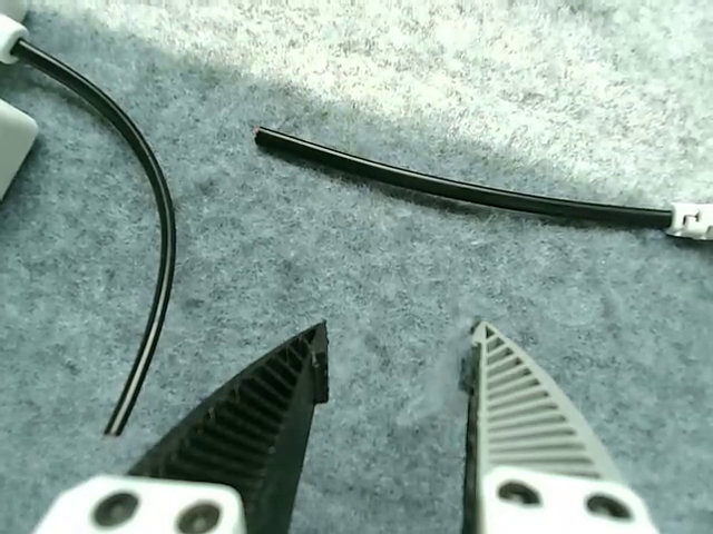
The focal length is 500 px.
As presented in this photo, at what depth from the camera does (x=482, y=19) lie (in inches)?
6.20

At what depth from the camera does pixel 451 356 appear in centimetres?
15.5

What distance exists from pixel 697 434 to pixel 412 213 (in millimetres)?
113

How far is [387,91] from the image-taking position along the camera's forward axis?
15.6cm

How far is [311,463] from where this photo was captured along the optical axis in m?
0.15

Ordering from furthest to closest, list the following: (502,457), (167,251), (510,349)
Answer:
(167,251), (510,349), (502,457)

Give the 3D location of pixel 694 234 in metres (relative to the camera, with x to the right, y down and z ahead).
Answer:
(0.104, -0.010, 0.156)

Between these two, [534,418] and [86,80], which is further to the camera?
[86,80]

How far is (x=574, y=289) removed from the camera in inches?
6.17

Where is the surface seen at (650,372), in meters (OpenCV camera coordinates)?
(0.091, 0.033, 0.157)

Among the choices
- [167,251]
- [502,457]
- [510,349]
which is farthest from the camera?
[167,251]

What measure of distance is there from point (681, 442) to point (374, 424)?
3.78 inches

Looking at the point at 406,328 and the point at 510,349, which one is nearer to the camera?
the point at 510,349

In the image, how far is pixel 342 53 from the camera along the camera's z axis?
15.6cm

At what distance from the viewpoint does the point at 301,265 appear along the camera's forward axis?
154mm

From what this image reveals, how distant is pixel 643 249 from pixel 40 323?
0.18 m

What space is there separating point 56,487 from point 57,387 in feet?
0.10

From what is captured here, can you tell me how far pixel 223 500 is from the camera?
7.2 centimetres

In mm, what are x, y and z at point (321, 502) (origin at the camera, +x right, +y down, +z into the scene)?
(-11, 71, 153)

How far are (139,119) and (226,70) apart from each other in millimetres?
30

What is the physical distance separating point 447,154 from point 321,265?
0.05 meters

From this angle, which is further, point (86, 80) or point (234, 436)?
point (86, 80)

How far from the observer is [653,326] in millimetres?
157
